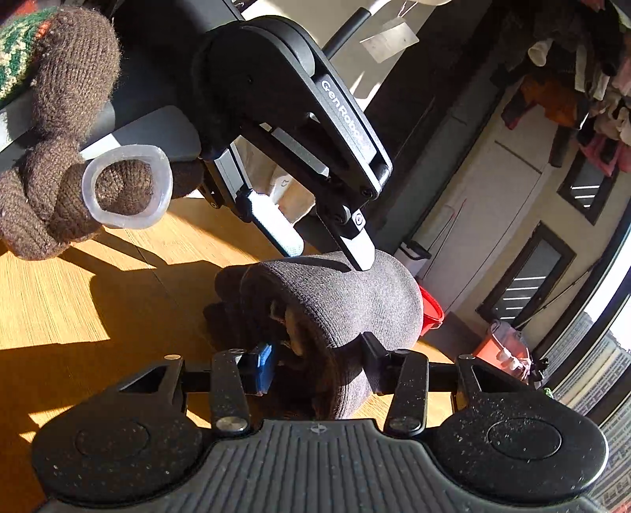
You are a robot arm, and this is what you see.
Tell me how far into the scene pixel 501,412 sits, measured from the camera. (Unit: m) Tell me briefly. Looking through the camera, pixel 501,412 is about 0.054 meters away.
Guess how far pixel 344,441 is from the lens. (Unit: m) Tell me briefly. Looking through the camera, pixel 344,441 is about 0.052 meters away.
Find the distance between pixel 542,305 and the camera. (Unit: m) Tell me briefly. The z-distance from the camera to pixel 542,305 is 1.876 meters.
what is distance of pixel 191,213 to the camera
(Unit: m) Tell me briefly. Pixel 191,213 is at a depth of 0.329 meters.
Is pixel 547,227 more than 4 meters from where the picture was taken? no
